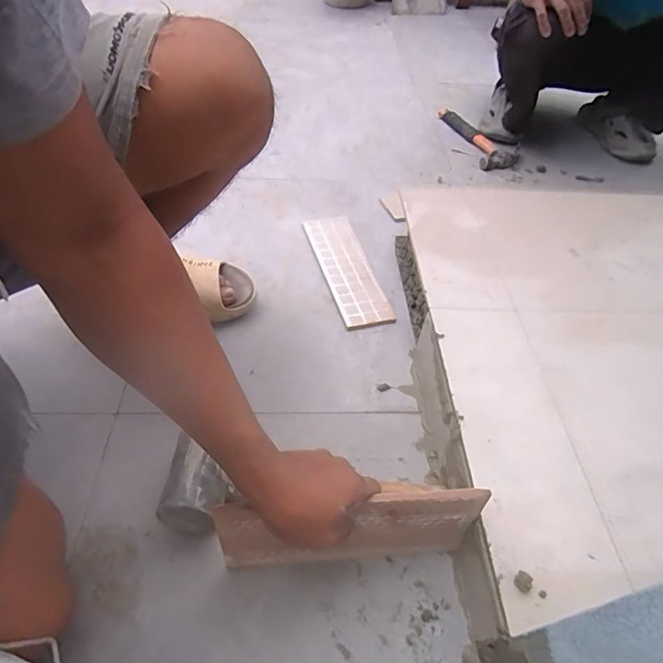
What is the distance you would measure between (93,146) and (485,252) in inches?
23.86

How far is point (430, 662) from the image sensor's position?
0.43 meters

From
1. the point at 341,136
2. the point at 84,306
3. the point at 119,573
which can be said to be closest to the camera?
the point at 84,306

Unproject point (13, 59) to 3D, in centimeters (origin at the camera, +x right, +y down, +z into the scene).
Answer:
(-14.1, -12.1, 19.8)

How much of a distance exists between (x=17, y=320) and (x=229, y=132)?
0.54 m

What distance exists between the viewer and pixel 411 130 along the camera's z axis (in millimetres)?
1171

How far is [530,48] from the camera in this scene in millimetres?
896

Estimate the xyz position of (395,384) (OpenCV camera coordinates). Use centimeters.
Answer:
(9.1, 7.5, 64.7)

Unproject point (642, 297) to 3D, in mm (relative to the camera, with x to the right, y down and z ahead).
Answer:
(447, -49, 662)

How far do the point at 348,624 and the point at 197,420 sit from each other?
0.28 metres

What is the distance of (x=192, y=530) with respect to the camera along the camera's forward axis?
485 mm

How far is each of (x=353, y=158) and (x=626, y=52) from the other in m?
0.65

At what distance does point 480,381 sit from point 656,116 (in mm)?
1089

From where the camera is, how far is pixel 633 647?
0.24m

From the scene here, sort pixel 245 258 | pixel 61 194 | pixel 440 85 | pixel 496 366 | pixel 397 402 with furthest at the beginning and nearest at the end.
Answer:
pixel 440 85 → pixel 245 258 → pixel 397 402 → pixel 496 366 → pixel 61 194

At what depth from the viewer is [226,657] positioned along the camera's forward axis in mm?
428

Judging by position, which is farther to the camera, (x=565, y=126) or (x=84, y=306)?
(x=565, y=126)

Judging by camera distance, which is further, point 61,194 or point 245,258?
point 245,258

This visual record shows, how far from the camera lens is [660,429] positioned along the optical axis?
528 millimetres

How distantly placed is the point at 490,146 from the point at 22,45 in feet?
3.54

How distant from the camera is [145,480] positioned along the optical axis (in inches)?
21.54

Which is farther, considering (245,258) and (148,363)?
(245,258)

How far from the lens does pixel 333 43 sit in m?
1.57
